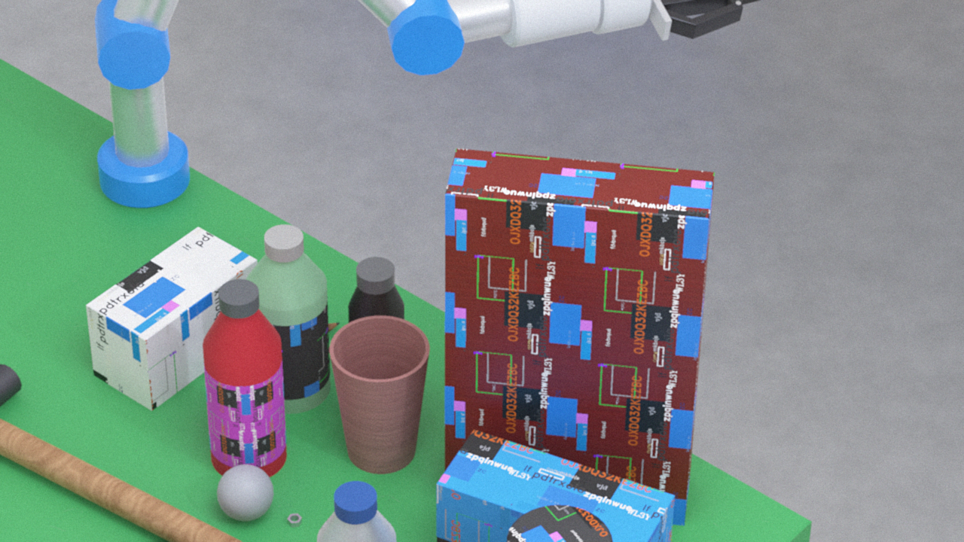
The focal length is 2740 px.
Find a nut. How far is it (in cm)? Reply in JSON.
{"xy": [294, 517], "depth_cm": 208.2}
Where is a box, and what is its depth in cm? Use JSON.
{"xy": [577, 311], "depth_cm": 195.9}
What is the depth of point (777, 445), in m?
3.187
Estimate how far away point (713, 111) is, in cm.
368.2
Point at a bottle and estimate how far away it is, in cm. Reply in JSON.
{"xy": [296, 315], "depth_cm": 210.9}
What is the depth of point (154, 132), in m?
2.340
